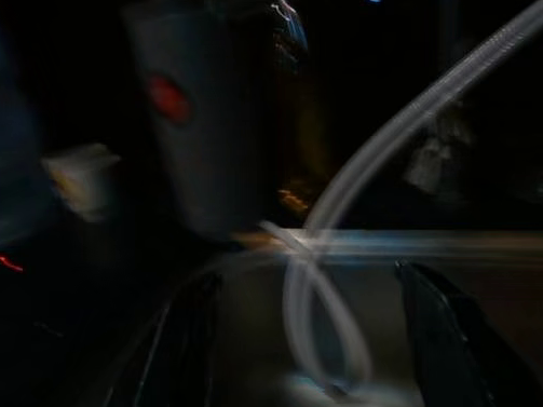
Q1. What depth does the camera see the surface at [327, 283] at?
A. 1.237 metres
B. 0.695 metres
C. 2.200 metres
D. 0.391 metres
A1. D. 0.391 metres

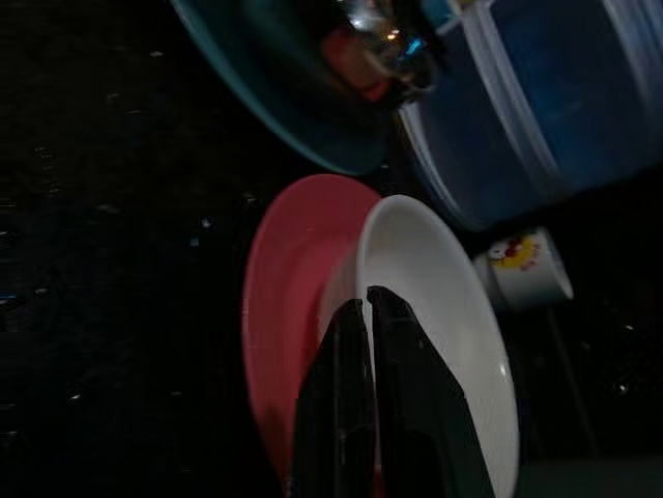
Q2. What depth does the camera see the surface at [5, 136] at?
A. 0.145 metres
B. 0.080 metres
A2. A. 0.145 metres

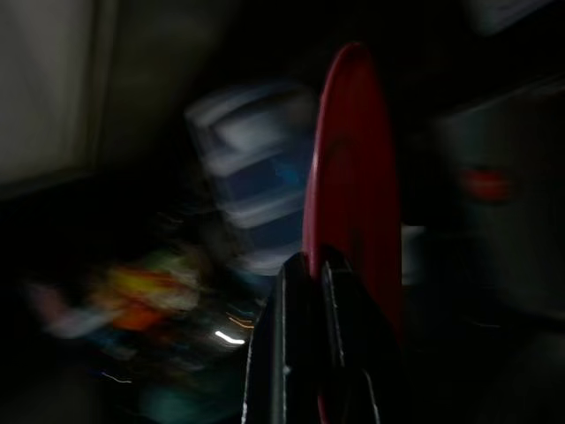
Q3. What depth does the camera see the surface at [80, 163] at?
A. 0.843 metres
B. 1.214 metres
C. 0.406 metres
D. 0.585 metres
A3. A. 0.843 metres

